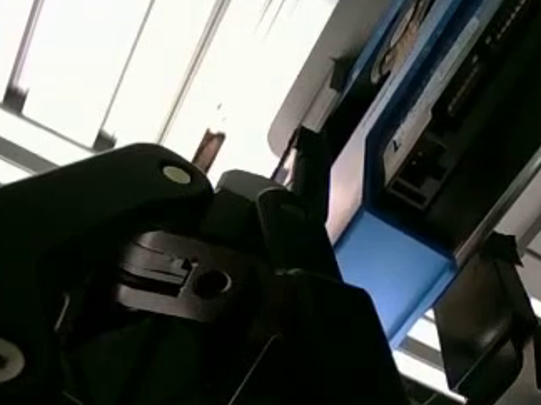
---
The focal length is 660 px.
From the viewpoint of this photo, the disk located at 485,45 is 11.0 cm away.
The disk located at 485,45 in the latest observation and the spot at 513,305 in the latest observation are 4.8 cm apart.
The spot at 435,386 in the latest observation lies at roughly 32.8 cm from the camera.
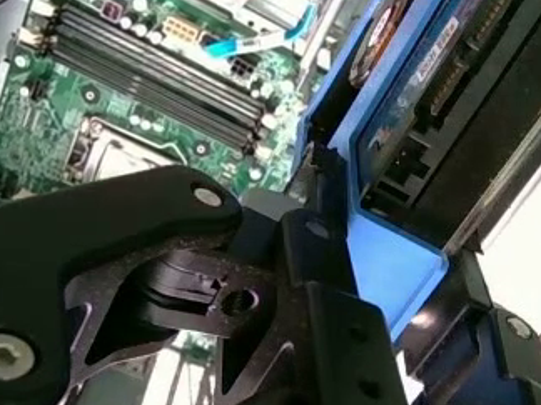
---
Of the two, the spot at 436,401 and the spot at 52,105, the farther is the spot at 52,105.
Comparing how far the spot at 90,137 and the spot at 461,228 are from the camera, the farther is the spot at 90,137.
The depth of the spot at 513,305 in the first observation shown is 11.9 cm.
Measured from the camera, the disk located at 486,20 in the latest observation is 12.1 cm away.
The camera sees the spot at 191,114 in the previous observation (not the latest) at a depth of 28.5 cm.
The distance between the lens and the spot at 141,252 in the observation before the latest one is 10.0 cm.
